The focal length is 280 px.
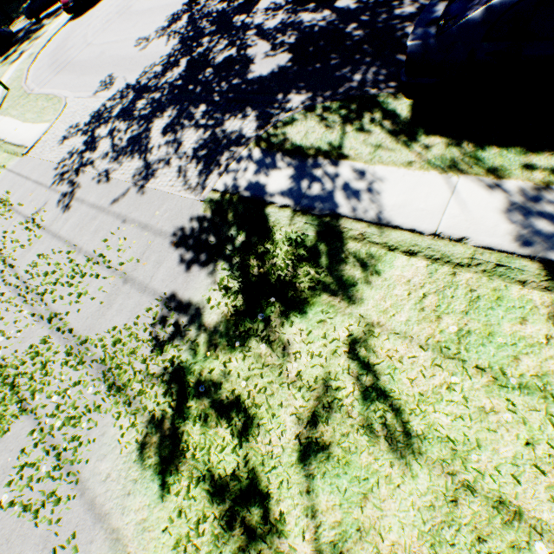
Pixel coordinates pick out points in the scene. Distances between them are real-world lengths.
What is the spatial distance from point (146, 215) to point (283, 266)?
3884mm

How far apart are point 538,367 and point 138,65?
50.5 feet

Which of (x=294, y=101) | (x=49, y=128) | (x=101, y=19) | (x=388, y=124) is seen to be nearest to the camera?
(x=388, y=124)

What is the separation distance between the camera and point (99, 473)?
386 cm

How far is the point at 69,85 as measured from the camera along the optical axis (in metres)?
13.4

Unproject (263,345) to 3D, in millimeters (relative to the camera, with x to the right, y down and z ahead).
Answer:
(-196, 966, 3920)

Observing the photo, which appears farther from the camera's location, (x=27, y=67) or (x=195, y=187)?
(x=27, y=67)

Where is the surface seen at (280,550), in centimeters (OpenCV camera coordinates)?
(4, 281, 285)

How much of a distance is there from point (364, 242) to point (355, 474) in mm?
2946

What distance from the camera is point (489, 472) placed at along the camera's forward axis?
2636mm

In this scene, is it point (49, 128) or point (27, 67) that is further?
point (27, 67)

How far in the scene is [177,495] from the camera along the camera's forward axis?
339 centimetres

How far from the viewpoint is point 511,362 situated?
2965 mm

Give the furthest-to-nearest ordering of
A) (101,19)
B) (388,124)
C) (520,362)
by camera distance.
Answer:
1. (101,19)
2. (388,124)
3. (520,362)

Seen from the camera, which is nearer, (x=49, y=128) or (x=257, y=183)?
(x=257, y=183)

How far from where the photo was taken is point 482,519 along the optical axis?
2500 millimetres

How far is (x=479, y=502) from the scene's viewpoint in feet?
8.41

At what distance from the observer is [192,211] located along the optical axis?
19.3 feet

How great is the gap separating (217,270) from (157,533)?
355 cm

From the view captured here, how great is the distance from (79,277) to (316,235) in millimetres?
5244

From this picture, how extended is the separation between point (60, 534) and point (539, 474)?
5.58 meters

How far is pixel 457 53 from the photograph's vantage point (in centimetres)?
395

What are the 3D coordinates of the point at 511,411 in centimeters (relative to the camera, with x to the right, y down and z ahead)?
(234, 134, 276)
